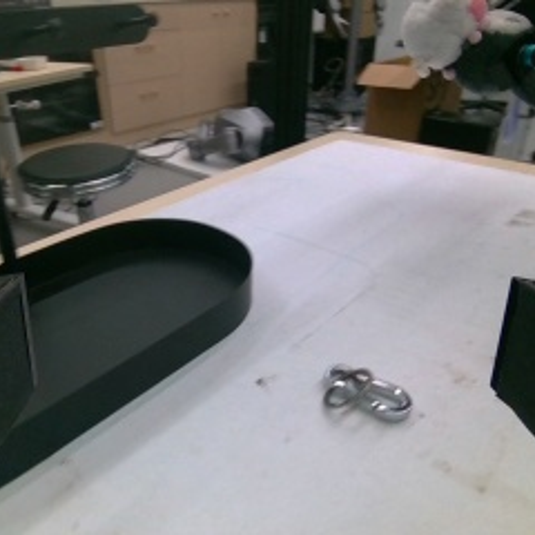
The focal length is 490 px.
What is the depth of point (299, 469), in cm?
23.1
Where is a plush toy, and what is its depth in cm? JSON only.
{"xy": [462, 36], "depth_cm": 34.3}
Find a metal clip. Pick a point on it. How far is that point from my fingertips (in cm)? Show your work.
Where the fingertips would meet: pixel (255, 299), depth ≈ 11.4 cm
Metal clip: pixel (353, 386), depth ≈ 26.8 cm
Ahead = object depth − fingertip depth = 26.8 − 11.4 = 15.4 cm
Right of the fingertips ≈ 6.7 cm
Down from the fingertips ≈ 5.9 cm
Distance = √(ahead² + right² + down²) = √(15.4² + 6.7² + 5.9²) = 17.8 cm
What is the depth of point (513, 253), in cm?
40.9
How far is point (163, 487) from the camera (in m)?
0.225
